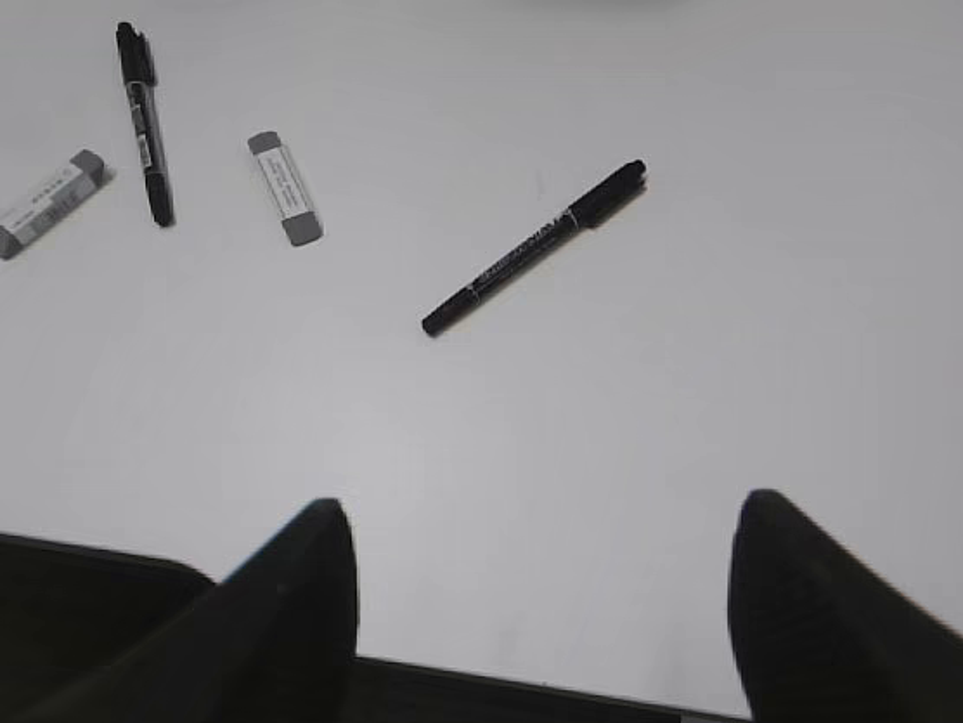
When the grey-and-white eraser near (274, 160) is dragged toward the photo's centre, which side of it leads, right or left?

Right

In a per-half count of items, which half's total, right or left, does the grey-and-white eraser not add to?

Right

